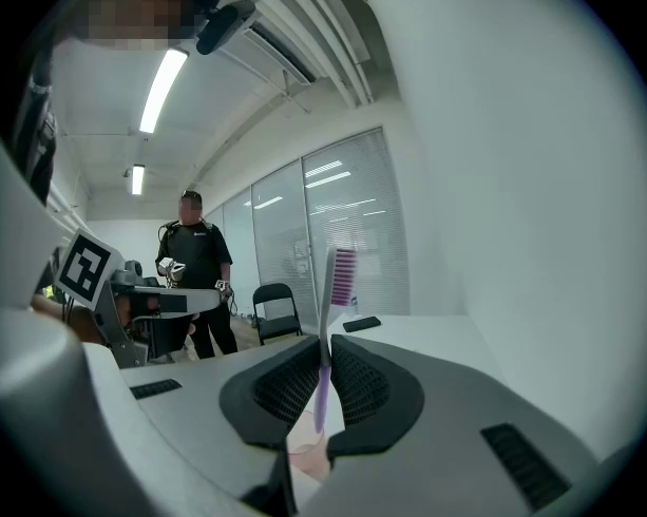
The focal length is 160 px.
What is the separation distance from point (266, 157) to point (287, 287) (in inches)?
81.12

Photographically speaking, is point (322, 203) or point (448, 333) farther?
point (322, 203)

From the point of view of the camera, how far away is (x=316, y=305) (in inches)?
79.45

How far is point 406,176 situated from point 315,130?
53.76 inches

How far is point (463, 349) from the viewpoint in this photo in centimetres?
35.1

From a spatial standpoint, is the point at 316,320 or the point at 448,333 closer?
the point at 448,333

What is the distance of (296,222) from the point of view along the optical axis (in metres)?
2.05

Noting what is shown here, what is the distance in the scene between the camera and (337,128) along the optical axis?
5.249 feet

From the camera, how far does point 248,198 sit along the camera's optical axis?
8.274 feet

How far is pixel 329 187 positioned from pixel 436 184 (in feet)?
3.77

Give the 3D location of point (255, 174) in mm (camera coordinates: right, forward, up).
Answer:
(-1137, 2366, 1399)

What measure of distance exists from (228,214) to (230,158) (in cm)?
123.2

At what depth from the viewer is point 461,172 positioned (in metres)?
0.48

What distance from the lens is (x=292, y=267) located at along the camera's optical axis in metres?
2.14

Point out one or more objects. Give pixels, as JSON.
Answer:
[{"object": "toothbrush", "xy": [327, 305]}]

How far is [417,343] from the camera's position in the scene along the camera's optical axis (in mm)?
456

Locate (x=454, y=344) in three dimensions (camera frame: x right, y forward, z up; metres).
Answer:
(0.424, 0.392, -0.284)
